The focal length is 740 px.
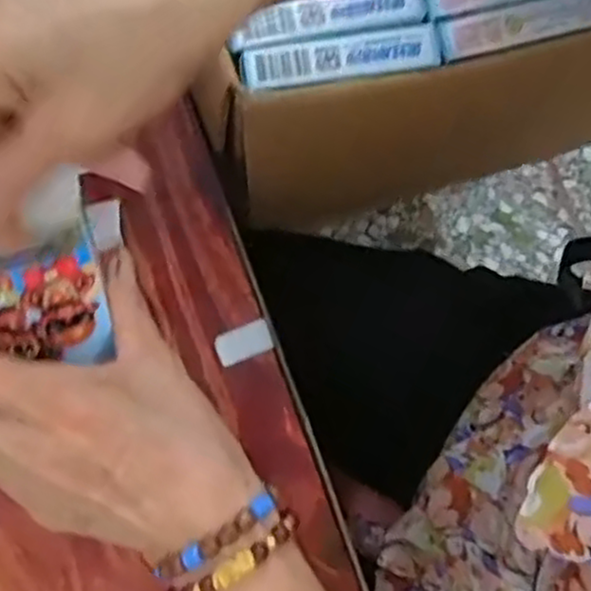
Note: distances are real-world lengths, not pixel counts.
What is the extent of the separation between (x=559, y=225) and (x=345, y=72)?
2.785ft

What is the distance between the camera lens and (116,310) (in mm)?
313

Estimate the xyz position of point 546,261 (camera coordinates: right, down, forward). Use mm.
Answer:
(359, -51, 1107)

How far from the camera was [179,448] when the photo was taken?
29.0 cm

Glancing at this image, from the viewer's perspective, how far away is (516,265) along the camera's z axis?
111.0 centimetres

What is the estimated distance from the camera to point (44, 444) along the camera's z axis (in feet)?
0.919

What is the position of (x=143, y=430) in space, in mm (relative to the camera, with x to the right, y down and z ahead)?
(-60, 52, 286)

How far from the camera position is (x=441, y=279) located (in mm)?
551

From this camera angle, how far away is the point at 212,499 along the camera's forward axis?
0.289 meters

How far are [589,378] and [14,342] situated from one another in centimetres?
24.7

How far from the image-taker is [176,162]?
425mm

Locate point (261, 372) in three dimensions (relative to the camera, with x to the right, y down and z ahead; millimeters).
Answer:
(-20, 43, 417)

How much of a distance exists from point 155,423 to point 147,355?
0.104ft

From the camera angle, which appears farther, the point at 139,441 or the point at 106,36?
the point at 139,441

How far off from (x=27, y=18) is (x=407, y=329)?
375mm

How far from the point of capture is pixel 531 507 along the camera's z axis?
29.5cm

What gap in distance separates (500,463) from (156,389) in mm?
207

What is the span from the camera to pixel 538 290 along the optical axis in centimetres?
54.3

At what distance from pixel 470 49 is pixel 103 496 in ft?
0.835
